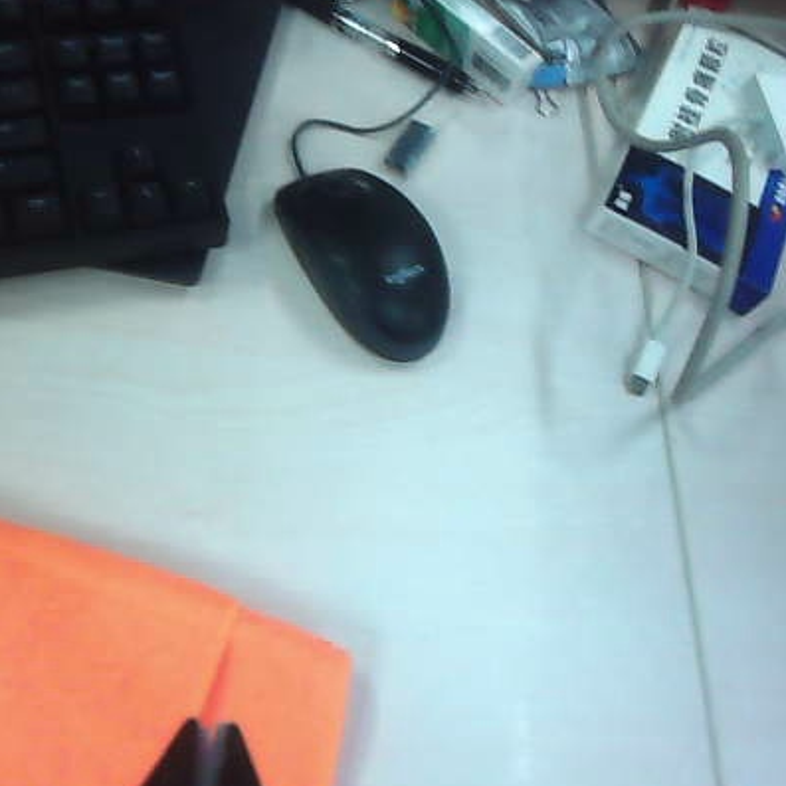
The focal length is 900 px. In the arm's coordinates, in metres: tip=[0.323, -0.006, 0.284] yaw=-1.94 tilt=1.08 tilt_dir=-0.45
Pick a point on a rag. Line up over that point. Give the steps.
Rag: at (46, 691)
Where the gripper would land: below the picture
Error right in the picture ≈ -0.042 m
Error up in the picture ≈ 0.057 m
Picture right, in the arm's axes = (cos(yaw), sin(yaw)) = (cos(-1.94), sin(-1.94)) = (-0.361, -0.933)
Picture up, in the arm's axes = (-sin(yaw), cos(yaw)) = (0.933, -0.361)
Move = error right × picture right + error up × picture up = -0.042 × (-0.361, -0.933) + 0.057 × (0.933, -0.361) = (0.068, 0.019) m
New position = tip + move = (0.323, -0.006) + (0.068, 0.019) = (0.391, 0.013) m
Distance to move = √(0.068² + 0.019²) = 0.071 m
Lined up before the move (within 0.02 m)? 0.071 ≥ 0.02, so no
